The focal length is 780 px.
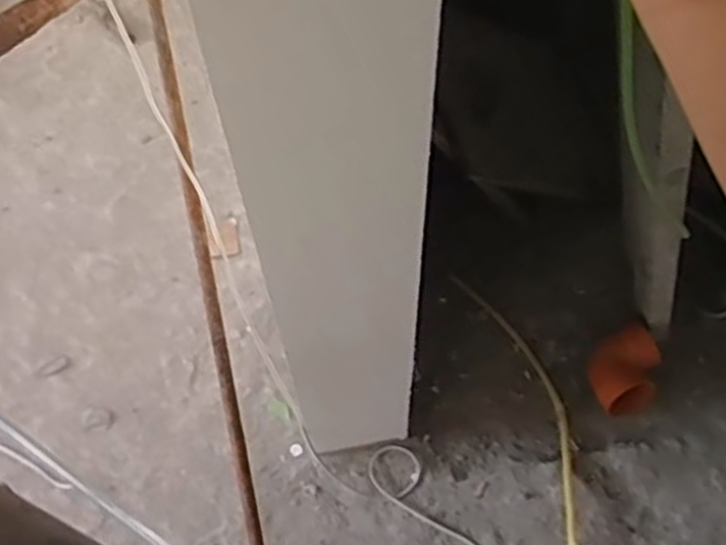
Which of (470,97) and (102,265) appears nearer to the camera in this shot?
(470,97)

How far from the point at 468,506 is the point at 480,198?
2.321 ft

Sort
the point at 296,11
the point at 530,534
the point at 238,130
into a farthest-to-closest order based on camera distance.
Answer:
the point at 530,534 → the point at 238,130 → the point at 296,11

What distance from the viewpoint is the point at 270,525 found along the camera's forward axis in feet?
5.439

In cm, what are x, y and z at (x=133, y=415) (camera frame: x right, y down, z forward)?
(-52.0, 32.4, 178.9)

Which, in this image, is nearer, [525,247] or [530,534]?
[530,534]

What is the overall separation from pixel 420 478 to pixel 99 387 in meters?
0.765

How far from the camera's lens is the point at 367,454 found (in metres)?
1.724

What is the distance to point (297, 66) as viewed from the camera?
634 mm

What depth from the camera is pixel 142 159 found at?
2.183 meters

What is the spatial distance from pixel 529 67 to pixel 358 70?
3.731 feet

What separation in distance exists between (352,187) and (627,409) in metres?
1.224

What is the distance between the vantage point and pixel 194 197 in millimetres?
1113

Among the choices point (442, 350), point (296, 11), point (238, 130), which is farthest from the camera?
point (442, 350)

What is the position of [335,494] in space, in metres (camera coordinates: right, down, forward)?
(-0.057, 0.471, 1.681)

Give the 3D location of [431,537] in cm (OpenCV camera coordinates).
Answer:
(14.3, 54.7, 163.3)

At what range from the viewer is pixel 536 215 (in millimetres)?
1898

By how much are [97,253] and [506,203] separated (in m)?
1.028

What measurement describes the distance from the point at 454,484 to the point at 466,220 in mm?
609

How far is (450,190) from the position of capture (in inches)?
72.98

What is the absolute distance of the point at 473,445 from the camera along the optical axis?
174.2cm

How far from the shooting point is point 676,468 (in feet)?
5.577

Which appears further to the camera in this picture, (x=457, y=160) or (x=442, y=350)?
(x=442, y=350)
